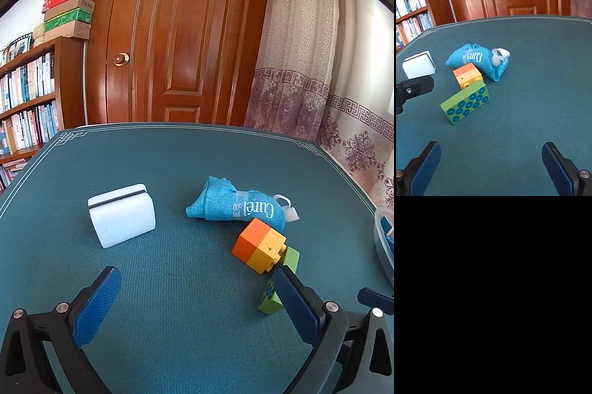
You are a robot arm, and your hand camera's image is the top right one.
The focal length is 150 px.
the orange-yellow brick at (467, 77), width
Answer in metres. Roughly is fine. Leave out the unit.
0.03

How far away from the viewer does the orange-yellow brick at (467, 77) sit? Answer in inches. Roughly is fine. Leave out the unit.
8

